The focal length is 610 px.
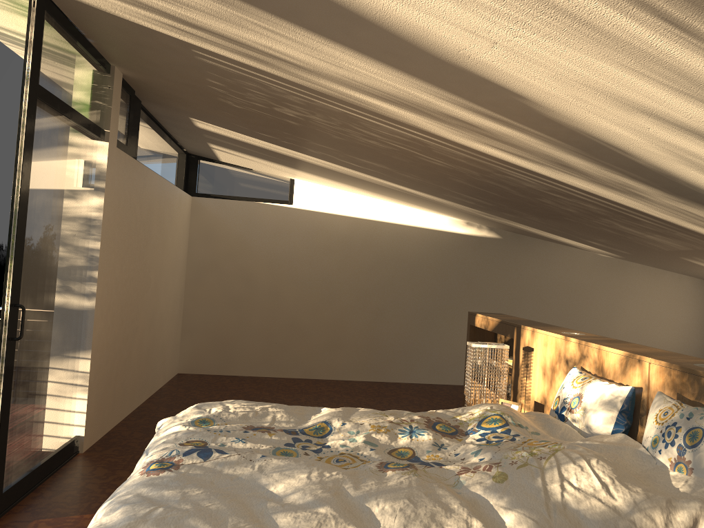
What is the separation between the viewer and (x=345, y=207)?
23.3 feet

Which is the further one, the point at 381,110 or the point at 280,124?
the point at 280,124

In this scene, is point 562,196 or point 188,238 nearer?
point 562,196

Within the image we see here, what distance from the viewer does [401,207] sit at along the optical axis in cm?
716

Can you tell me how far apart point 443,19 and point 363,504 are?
1687 mm

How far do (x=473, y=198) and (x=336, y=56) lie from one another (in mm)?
3039

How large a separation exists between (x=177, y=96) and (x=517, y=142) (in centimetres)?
245

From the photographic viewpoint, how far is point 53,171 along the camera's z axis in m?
3.28

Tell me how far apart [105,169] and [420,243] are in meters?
3.98

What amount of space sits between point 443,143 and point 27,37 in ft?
7.77

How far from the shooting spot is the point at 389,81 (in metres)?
3.03

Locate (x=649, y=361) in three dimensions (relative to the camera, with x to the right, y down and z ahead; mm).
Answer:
(1275, 420, 2543)

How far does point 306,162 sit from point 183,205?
5.04 feet

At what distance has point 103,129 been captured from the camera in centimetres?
398

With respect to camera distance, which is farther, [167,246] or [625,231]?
[167,246]

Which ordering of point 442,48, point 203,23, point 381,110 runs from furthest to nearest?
point 381,110, point 203,23, point 442,48

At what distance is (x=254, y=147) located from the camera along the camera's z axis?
570 centimetres

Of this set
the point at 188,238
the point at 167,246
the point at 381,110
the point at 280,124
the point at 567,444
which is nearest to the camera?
the point at 567,444

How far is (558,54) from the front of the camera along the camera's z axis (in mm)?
2264

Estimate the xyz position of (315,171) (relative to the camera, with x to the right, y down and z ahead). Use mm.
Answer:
(-368, -945, 6230)

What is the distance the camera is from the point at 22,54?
441cm

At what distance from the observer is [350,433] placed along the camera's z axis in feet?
8.25

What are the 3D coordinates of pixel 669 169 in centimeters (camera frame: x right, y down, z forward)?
(180, -53, 333)
